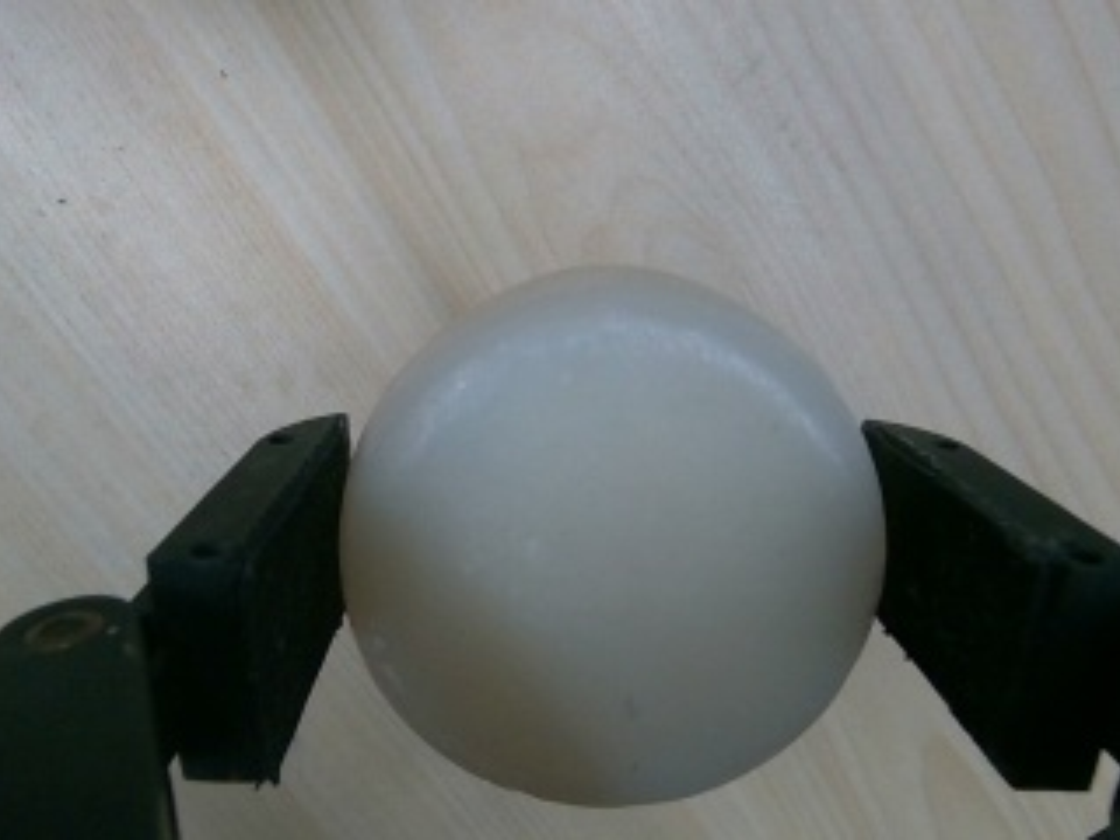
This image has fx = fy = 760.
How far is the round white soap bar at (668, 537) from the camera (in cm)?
8.2
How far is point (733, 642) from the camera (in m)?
0.079
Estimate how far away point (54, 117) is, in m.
0.155
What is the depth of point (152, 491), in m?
0.173
